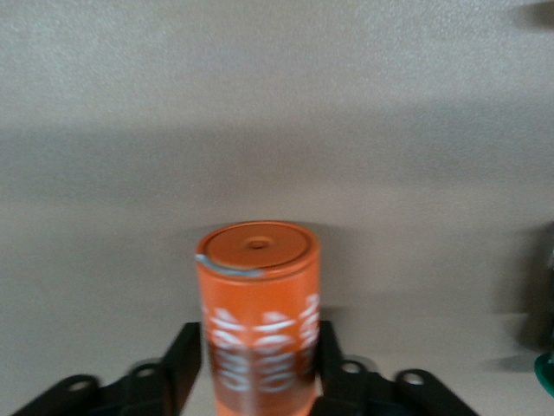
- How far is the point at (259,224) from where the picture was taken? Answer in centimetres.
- approximately 14.2 cm
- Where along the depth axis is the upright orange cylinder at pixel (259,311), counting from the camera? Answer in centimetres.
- approximately 11.3 cm
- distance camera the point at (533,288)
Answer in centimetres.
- approximately 15.2 cm
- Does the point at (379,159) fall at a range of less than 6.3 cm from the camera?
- no
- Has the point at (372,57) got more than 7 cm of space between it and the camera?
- yes
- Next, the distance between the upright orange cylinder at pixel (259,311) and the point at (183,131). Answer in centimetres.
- approximately 7.5 cm
